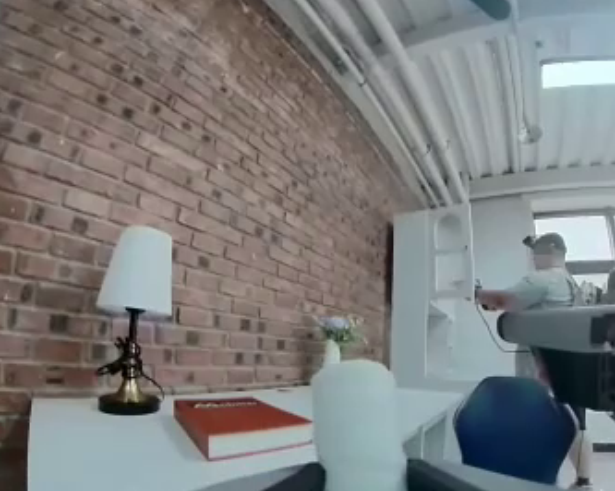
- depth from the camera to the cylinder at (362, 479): 8 centimeters
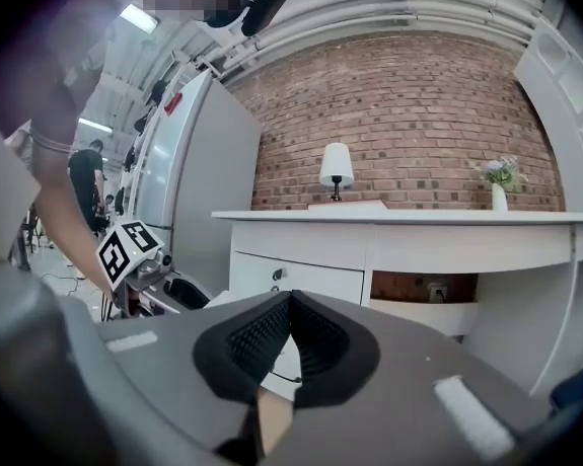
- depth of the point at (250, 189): 98 centimeters
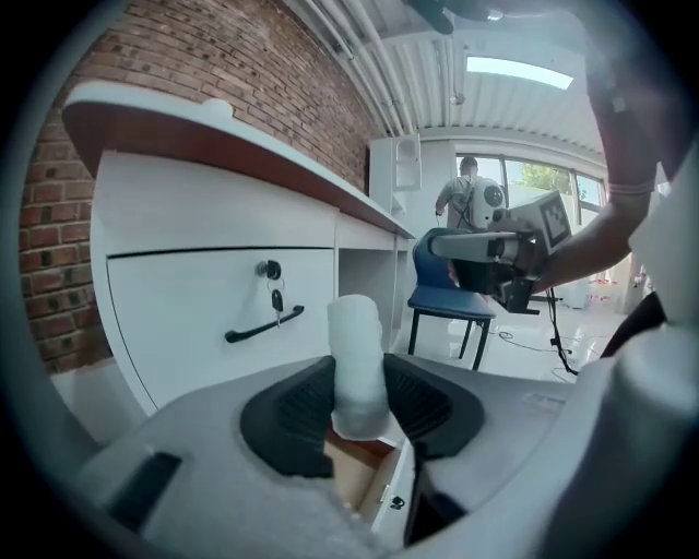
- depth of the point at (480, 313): 56 centimeters
